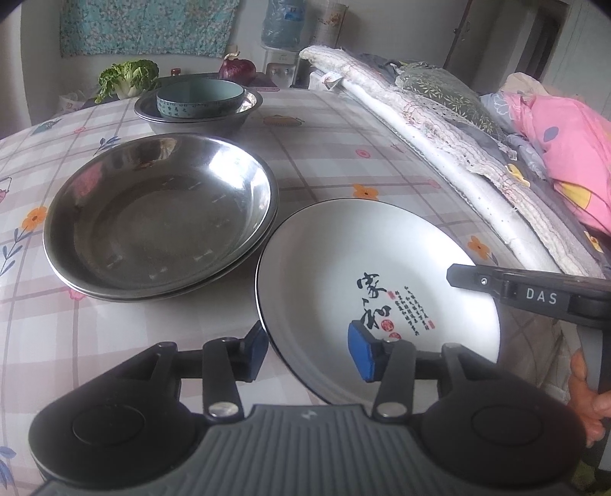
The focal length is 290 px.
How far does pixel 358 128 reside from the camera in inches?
17.12

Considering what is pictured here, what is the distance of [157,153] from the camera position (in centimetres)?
23.8

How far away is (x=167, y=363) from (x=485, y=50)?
11.674ft

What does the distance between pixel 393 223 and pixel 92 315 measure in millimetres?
240

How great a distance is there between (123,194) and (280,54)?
6.009ft

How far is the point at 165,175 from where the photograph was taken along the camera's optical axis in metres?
0.248

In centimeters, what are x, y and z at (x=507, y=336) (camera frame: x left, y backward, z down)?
(-18.9, -21.4, 7.2)

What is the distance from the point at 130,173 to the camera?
228 mm

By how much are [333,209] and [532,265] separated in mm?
290

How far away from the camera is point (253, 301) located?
0.192 m

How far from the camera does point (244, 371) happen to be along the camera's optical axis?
98 mm

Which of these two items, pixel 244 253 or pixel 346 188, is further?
pixel 346 188

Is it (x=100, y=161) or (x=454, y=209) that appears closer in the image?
(x=100, y=161)

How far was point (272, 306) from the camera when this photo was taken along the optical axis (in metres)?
0.153

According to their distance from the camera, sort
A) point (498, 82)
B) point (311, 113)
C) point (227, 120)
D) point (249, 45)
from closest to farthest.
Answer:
1. point (227, 120)
2. point (311, 113)
3. point (249, 45)
4. point (498, 82)

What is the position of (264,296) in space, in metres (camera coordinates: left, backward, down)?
(0.023, -0.154, 0.020)

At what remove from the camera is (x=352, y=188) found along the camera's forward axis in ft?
1.009

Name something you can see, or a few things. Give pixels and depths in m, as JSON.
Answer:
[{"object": "teal bowl", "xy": [201, 95], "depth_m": 0.335}, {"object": "steel bowl", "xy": [202, 118], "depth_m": 0.266}]
